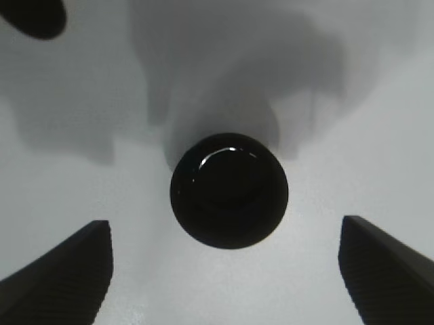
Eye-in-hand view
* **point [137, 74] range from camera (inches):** 6.7
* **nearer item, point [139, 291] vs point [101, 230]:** point [101, 230]
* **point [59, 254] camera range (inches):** 3.6
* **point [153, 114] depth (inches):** 6.9
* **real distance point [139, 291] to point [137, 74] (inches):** 4.9
